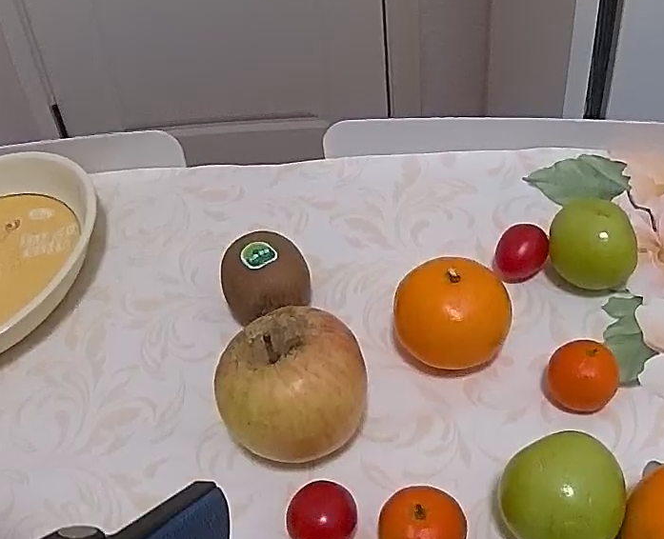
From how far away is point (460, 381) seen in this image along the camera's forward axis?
1.192ft

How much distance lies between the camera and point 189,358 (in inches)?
15.57

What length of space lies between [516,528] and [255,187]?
30.1 centimetres

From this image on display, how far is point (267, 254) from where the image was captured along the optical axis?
394 millimetres

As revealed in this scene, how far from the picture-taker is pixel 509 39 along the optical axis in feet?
3.063

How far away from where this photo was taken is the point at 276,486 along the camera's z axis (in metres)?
0.333

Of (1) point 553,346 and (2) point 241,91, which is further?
(2) point 241,91

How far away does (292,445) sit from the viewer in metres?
0.310

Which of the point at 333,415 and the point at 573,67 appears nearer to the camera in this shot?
the point at 333,415

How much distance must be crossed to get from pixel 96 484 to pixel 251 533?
0.090m

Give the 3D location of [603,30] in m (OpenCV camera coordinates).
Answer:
(0.200, -0.186, 0.491)

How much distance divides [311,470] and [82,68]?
4.443ft

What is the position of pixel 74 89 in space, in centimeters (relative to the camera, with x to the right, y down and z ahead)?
(-58.7, -40.4, 149.6)

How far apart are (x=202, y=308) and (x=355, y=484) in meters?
0.150

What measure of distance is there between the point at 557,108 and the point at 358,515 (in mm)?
385

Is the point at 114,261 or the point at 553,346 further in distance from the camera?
the point at 114,261

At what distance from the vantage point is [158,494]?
0.336 meters

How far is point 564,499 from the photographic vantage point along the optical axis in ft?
0.867

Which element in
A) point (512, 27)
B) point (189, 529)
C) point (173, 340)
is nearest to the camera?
point (189, 529)

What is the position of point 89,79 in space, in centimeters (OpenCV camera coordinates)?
(-54.5, -41.9, 147.3)

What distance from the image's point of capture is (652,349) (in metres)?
0.361

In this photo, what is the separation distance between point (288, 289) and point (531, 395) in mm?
141

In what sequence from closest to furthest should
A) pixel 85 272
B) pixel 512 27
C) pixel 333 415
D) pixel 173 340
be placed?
pixel 333 415 < pixel 173 340 < pixel 85 272 < pixel 512 27
